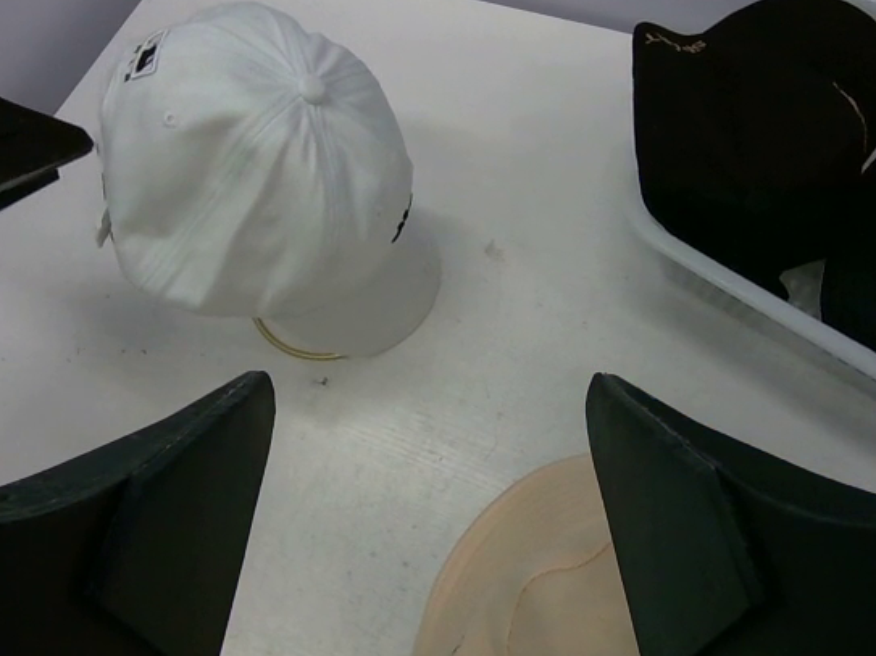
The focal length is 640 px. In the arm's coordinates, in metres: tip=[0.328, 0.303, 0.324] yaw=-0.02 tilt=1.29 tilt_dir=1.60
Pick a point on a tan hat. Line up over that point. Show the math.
Tan hat: at (526, 608)
Going straight down, the gripper lands at: (496, 508)
Offset right in the picture ≈ 0.021 m
Offset up in the picture ≈ -0.055 m
Picture right, in the arm's axes = (cos(yaw), sin(yaw)) = (cos(-0.02), sin(-0.02)) = (1.000, -0.020)
Picture up, in the arm's axes = (-sin(yaw), cos(yaw)) = (0.020, 1.000)
Move = offset right * picture right + offset up * picture up = 0.021 * (1.000, -0.020) + (-0.055) * (0.020, 1.000) = (0.020, -0.055) m
Goal = tip + move = (0.328, 0.303) + (0.020, -0.055) = (0.348, 0.248) m
Length of the move = sqrt(0.020^2 + (-0.055)^2) = 0.059 m
Already lined up (within 0.02 m)? 0.059 >= 0.02, so no
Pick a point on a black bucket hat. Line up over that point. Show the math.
Black bucket hat: at (763, 112)
Going straight down, the gripper lands at: (496, 508)
Offset right in the picture ≈ 0.173 m
Offset up in the picture ≈ 0.206 m
Picture right, in the arm's axes = (cos(yaw), sin(yaw)) = (cos(-0.02), sin(-0.02)) = (1.000, -0.020)
Picture up, in the arm's axes = (-sin(yaw), cos(yaw)) = (0.020, 1.000)
Move = offset right * picture right + offset up * picture up = 0.173 * (1.000, -0.020) + 0.206 * (0.020, 1.000) = (0.177, 0.203) m
Goal = tip + move = (0.328, 0.303) + (0.177, 0.203) = (0.505, 0.506) m
Length of the move = sqrt(0.177^2 + 0.203^2) = 0.269 m
Already lined up (within 0.02 m)? 0.269 >= 0.02, so no
